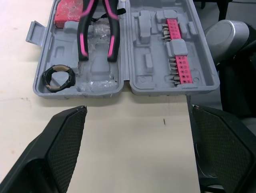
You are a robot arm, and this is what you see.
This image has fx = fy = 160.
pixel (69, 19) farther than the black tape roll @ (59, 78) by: 3.9 cm
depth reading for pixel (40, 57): 22.7 cm
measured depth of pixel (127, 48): 23.8 cm
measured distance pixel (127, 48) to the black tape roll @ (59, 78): 10.9 cm
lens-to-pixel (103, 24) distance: 26.6 cm
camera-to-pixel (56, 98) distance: 21.1 cm
